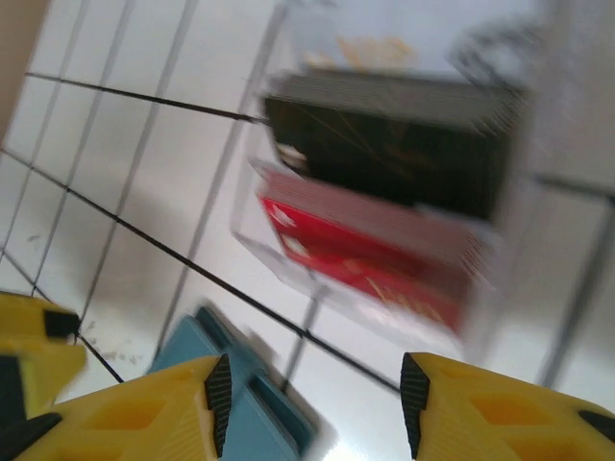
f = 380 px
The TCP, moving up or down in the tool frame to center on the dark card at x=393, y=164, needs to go 37 mm up.
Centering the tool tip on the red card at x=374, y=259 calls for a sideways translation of 21 mm to the right.
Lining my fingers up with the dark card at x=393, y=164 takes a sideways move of 26 mm to the right.
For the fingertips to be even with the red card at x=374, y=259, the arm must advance 44 mm.
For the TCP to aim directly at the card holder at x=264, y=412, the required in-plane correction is 23 mm to the left and 85 mm down.
